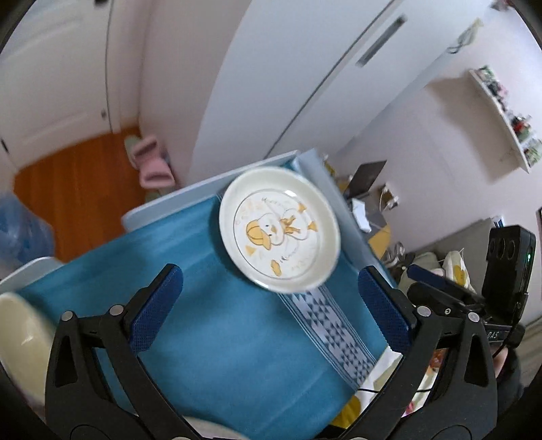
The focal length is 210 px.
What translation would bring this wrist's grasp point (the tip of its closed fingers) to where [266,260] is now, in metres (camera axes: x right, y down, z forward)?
(-0.005, 0.018, 0.102)

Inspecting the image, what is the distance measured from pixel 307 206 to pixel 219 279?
15.8 centimetres

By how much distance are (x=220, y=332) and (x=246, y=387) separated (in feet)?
0.229

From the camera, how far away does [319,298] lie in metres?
0.245

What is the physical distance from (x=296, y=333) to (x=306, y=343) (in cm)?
1.9

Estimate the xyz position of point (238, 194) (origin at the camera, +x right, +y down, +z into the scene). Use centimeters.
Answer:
(-3.8, -2.4, 24.1)

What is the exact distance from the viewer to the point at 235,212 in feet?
0.778

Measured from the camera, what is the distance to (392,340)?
0.224 ft

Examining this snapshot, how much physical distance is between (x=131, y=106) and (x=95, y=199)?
0.479 metres

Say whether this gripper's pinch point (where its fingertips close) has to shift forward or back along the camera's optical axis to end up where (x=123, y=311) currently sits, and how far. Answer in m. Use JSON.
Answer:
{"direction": "back", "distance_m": 0.070}

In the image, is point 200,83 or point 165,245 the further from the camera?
point 200,83

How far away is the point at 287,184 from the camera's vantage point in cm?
27.7

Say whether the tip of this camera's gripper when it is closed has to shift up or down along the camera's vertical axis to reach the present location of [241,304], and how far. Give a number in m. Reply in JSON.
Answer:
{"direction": "down", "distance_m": 0.058}

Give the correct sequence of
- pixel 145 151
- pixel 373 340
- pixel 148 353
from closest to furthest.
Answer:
pixel 148 353, pixel 373 340, pixel 145 151

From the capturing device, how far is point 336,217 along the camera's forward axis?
0.299m

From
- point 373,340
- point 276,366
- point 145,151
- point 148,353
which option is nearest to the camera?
point 148,353

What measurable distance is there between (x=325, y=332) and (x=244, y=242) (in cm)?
15.6

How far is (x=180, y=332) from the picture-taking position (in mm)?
156

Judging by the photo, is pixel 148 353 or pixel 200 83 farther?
pixel 200 83

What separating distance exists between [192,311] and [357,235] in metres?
0.249

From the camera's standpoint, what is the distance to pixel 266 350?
7.27 inches

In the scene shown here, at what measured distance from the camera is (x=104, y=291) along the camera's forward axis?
0.450 feet

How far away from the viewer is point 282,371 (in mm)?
179

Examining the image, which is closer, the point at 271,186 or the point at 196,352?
the point at 196,352

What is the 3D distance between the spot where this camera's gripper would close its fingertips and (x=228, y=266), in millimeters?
92

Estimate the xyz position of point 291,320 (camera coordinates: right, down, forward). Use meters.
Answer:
(0.024, 0.121, 0.214)

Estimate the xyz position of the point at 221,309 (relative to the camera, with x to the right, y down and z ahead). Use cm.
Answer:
(-4.9, 9.4, 18.5)
